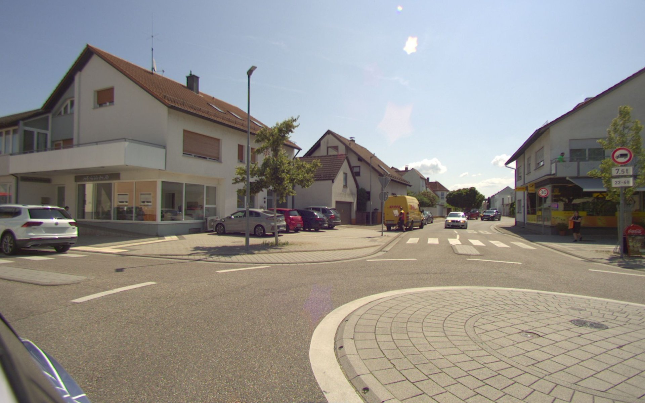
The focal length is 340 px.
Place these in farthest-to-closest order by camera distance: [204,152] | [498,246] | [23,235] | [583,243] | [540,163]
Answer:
[540,163] > [204,152] > [583,243] > [498,246] > [23,235]

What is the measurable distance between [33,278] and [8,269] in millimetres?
1793

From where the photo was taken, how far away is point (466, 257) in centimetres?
1075

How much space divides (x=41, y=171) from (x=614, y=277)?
25197mm

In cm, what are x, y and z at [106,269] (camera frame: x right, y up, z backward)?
(-530, -168, -843)

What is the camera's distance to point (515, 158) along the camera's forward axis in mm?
32968

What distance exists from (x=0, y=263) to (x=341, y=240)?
12328mm

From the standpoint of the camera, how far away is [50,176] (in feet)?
72.0

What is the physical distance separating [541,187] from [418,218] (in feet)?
28.5

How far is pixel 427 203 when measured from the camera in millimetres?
46075

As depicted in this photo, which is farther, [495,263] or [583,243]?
[583,243]

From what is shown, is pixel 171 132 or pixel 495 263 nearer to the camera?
pixel 495 263

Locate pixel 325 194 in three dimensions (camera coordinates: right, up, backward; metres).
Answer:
(0.67, 0.43, -27.87)

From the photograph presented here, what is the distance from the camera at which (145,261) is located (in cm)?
1016

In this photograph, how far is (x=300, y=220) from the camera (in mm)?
21338

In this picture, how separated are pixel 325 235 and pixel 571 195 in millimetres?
22755

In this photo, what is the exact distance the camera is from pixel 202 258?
35.4 ft

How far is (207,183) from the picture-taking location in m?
21.1

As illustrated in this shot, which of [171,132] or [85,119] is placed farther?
[85,119]

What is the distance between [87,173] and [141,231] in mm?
5426

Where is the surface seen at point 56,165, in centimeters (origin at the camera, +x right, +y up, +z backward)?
(-1416, 182, -1816)

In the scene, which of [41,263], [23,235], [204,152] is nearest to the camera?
[41,263]

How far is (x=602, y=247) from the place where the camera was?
1446cm
